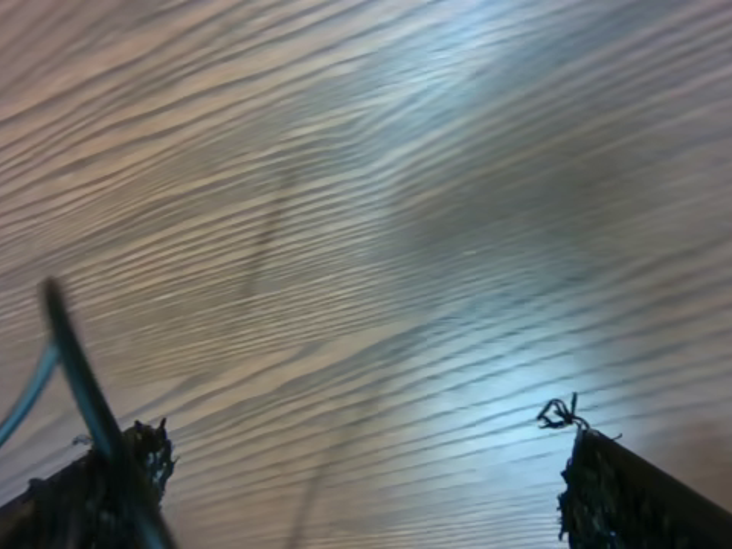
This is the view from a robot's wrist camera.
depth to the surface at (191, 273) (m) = 0.249
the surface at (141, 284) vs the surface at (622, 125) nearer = surface at (622, 125)
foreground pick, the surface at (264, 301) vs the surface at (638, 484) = surface at (638, 484)
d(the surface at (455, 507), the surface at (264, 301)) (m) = 0.147
